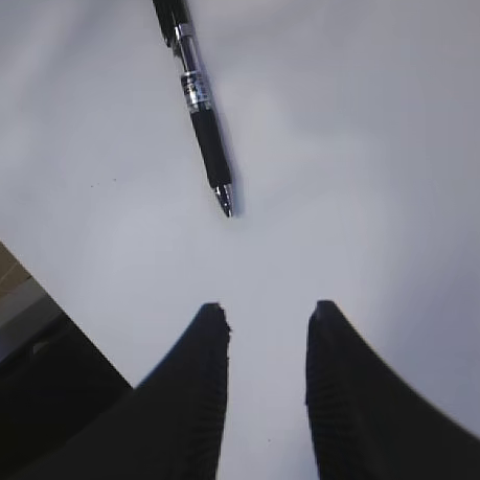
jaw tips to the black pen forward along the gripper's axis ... 166 millimetres
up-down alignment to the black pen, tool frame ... up 39 millimetres
